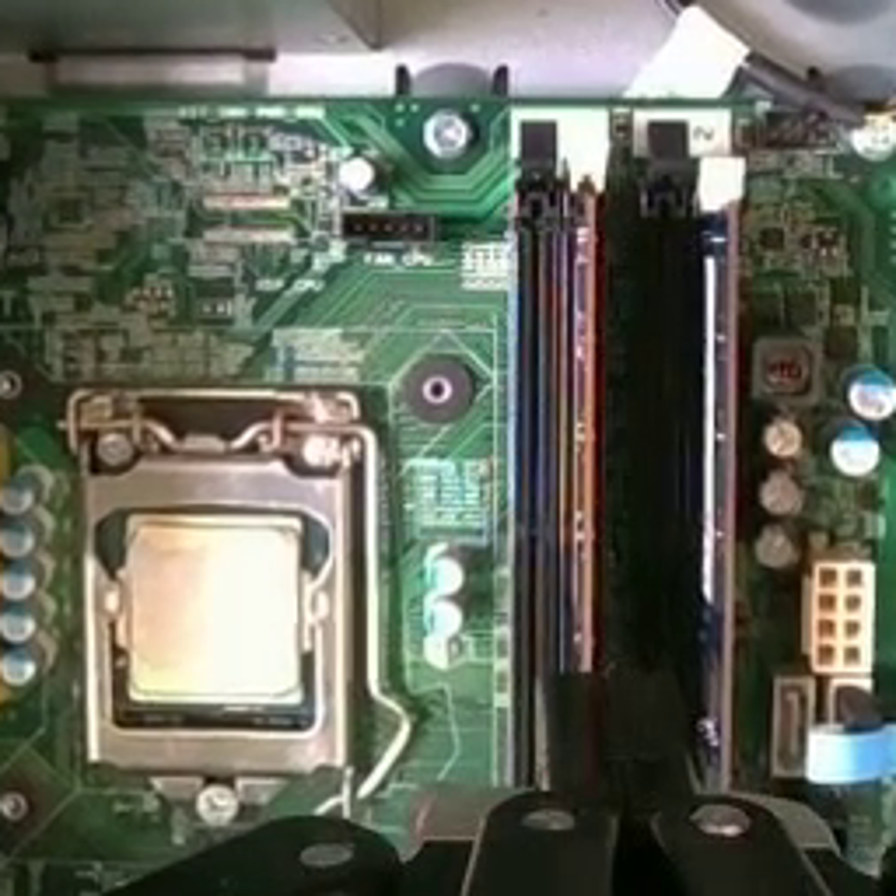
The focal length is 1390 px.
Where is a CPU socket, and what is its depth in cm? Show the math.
Position in the image: (232, 512)
Edge pixels: (224, 390), (224, 775)
Span in the image = 775 - 390 = 385 px
Physical span ≈ 6.7 cm
Depth = focal length * physical span / span in the image = 1390 * 6.7 / 385 = 24.2 cm
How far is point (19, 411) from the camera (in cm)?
24.0
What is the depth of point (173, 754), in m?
0.238
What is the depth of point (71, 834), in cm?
24.3
